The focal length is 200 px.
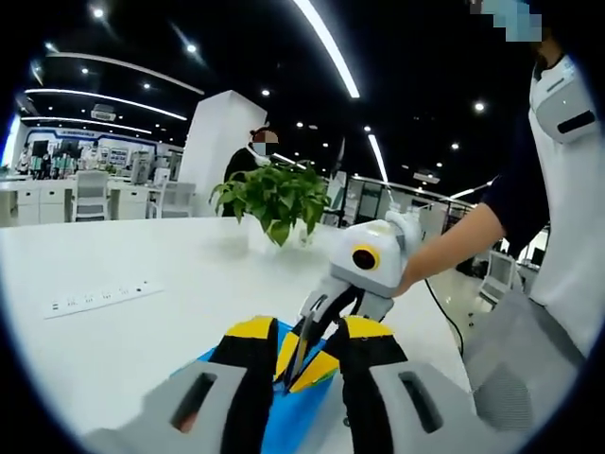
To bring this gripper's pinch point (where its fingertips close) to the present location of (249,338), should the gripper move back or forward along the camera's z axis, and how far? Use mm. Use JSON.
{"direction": "back", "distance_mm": 42}

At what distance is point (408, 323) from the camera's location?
369 millimetres

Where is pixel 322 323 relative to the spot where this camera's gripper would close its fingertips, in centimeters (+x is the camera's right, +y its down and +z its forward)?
(1.2, 3.4, 6.2)

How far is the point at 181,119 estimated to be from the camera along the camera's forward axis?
3835 millimetres

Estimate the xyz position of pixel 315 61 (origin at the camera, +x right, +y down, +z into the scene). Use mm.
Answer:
(126, -2342, 2104)

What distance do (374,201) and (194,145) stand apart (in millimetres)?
4480

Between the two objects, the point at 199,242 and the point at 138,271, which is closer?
the point at 138,271

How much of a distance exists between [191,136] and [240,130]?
3.162ft

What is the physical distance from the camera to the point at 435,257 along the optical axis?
23.0 centimetres

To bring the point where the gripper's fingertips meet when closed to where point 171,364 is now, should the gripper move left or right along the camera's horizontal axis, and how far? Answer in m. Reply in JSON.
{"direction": "left", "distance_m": 0.168}

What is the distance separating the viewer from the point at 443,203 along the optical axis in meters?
4.66

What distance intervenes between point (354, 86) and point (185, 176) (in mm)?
3013

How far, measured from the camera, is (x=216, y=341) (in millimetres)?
230

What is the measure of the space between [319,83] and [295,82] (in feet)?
1.31

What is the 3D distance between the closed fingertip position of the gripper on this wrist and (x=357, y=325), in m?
0.04

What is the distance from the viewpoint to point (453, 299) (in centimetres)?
239.7

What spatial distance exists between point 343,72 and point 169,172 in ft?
9.96

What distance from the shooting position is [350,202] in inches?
206.92

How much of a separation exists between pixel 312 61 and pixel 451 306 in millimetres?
4050

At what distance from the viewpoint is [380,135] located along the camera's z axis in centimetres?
387.0

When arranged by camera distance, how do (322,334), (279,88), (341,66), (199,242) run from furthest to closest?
(279,88) → (341,66) → (199,242) → (322,334)

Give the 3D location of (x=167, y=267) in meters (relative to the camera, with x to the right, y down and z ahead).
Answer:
(-0.336, 0.097, 0.391)

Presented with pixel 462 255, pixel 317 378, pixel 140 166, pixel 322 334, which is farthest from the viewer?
pixel 140 166

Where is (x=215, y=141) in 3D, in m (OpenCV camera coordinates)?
(-1.436, -1.351, 2.696)

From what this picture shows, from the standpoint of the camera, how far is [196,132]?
9.491 ft

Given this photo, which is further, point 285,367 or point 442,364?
point 442,364

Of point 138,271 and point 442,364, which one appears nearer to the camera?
point 442,364
